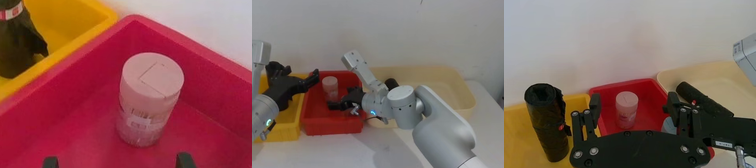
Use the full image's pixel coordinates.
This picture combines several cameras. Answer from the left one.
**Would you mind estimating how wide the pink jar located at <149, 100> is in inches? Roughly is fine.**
2

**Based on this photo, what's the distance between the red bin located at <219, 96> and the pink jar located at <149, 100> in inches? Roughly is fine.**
4

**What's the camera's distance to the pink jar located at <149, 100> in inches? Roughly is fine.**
8

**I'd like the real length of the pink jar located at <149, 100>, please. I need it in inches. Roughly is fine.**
3

